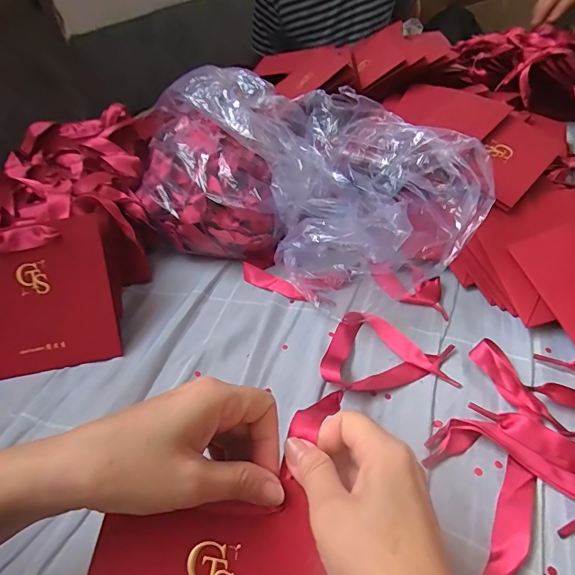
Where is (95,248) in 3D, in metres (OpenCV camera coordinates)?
(-0.184, -0.038, 0.388)

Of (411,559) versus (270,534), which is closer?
(411,559)

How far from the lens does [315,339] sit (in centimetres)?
38.7

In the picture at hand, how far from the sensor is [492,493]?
0.272 meters

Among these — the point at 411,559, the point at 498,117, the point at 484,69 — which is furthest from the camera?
the point at 484,69

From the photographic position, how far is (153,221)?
0.484 metres

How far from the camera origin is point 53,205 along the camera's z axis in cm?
38.8

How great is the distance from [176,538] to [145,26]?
3.698 feet

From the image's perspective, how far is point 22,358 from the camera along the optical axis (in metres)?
0.380

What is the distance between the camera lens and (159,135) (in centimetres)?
54.0

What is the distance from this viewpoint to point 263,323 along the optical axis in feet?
1.334

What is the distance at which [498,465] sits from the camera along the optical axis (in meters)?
0.285

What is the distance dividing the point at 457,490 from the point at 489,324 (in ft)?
0.555

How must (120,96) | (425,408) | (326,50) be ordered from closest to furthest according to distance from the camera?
1. (425,408)
2. (326,50)
3. (120,96)

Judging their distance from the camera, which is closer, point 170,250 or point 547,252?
point 547,252

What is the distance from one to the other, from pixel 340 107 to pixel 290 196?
0.115 m

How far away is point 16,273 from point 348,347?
0.318m

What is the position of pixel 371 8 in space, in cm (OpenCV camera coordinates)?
(23.4, -77.4, 112.0)

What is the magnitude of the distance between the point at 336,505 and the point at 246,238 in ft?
1.023

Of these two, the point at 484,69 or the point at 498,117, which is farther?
the point at 484,69

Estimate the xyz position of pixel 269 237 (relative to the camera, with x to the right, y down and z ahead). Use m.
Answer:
(-0.021, -0.056, 0.453)

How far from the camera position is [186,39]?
1200 mm

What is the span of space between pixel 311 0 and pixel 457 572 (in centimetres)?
127.7
